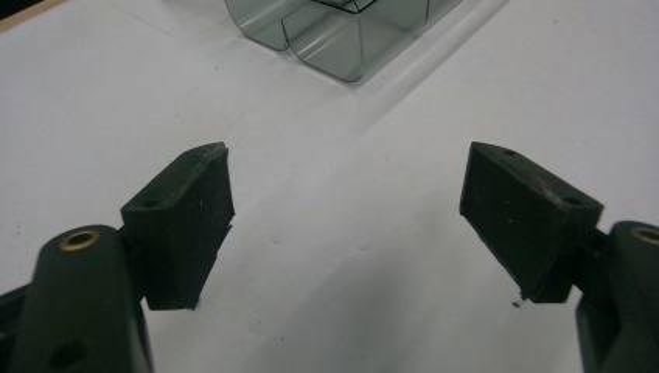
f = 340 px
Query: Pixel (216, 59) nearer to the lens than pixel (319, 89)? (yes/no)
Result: No.
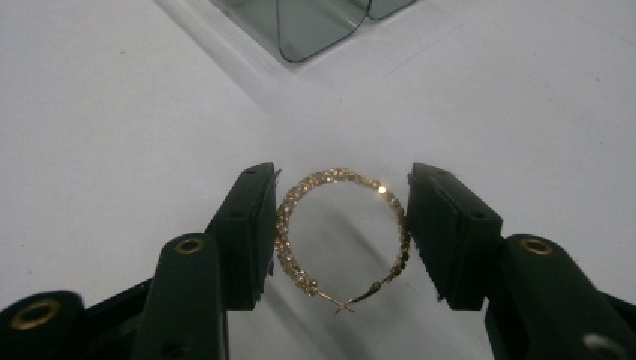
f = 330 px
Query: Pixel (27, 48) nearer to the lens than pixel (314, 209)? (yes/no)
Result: No.
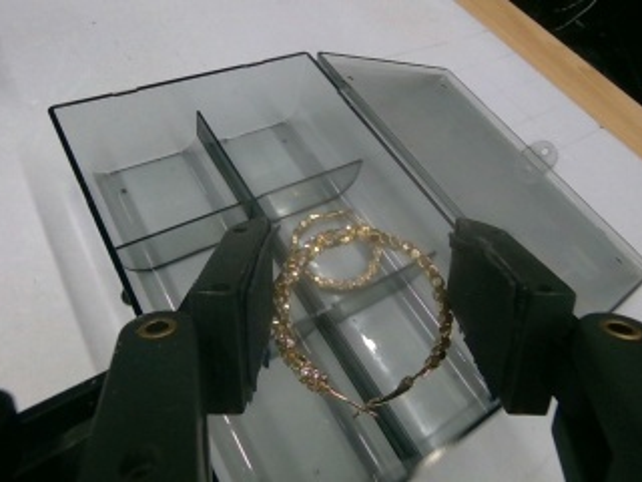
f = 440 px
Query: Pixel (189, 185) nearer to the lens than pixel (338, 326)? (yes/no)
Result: No.
